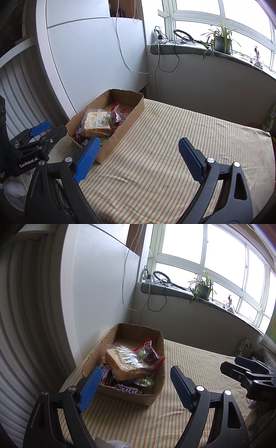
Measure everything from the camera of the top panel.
[request] Find the distance between the white cabinet wall located at [89, 60] and the camera. Reply in plain English.
[reply] Close to 36.9 cm.
[request] What's the length of the vector from the striped cloth located at [172, 137] to point [129, 29]? Reply in plain English.
[reply] Somewhere around 60.4 cm.
[request] I'd like to know which is nearer the camera: the sandwich located at [96, 122] or the windowsill located at [189, 49]. Reply in plain English.
[reply] That's the sandwich.
